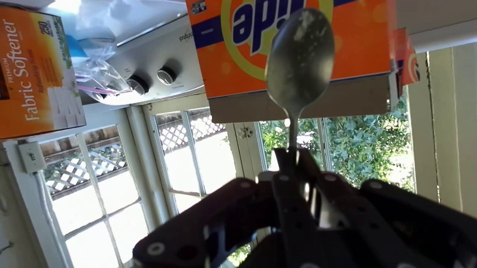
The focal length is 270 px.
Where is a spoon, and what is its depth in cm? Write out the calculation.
Position in the image: (300, 60)
Opposite edges: (266, 66), (328, 84)
Apparent size = √((328 − 266)² + (84 − 66)²) = 65 px
Real size ≈ 3.5 cm
Depth = focal length × real size / apparent size = 270 × 3.5 / 65 = 14.5 cm
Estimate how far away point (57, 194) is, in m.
2.004
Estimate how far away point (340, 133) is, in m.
1.450
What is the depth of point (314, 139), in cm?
146.0
